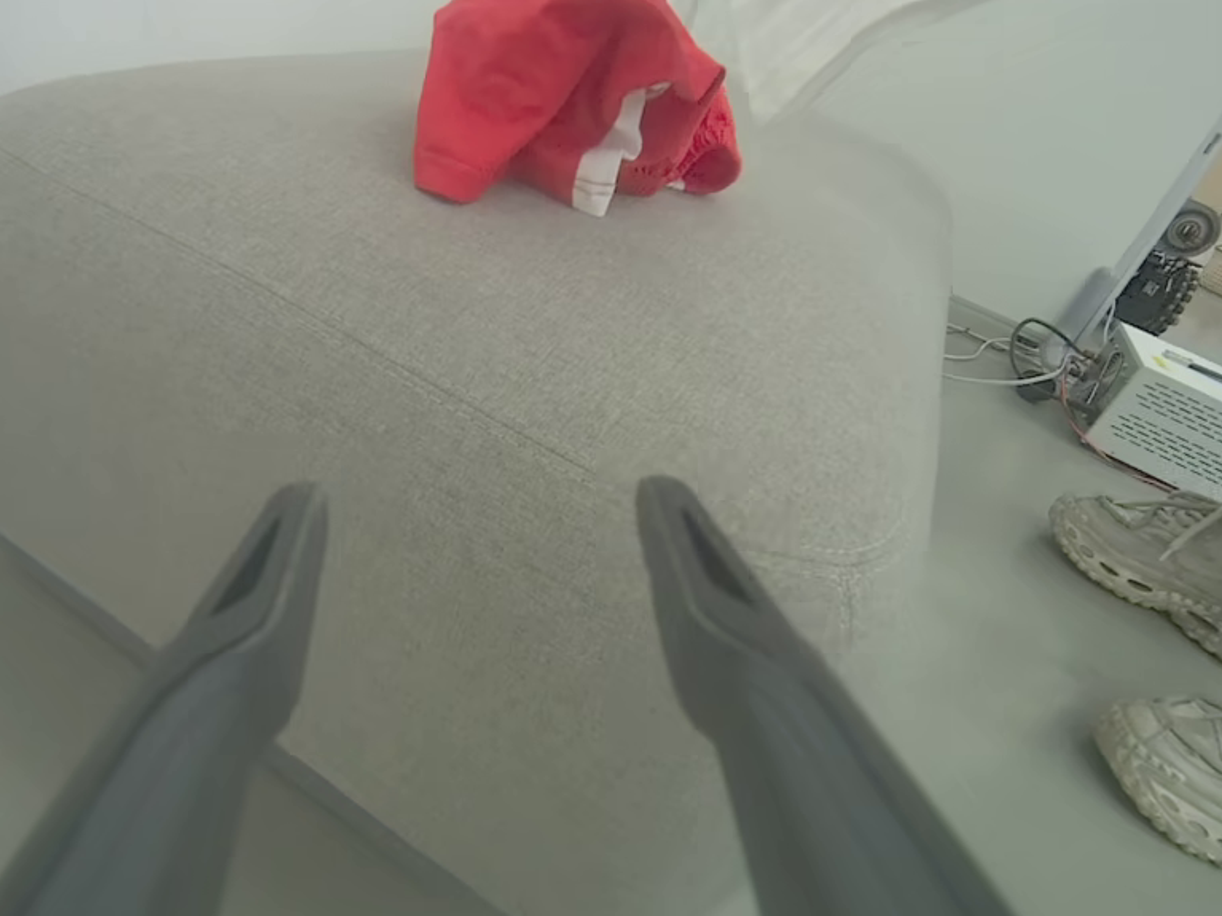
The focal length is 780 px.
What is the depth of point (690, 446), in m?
0.292
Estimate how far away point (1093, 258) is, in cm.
132.2
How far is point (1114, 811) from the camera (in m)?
0.642
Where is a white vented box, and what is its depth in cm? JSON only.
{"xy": [1194, 419], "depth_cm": 111.0}
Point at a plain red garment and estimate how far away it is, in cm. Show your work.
Pixel: (575, 77)
Endpoints: (423, 82), (724, 82)
Span in pixels = 724 - 423 = 301 px
True span ≈ 14.5 cm
Distance = focal length · true span / span in pixels = 780 · 14.5 / 301 = 37.6 cm
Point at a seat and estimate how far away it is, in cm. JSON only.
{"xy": [792, 295], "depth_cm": 39.6}
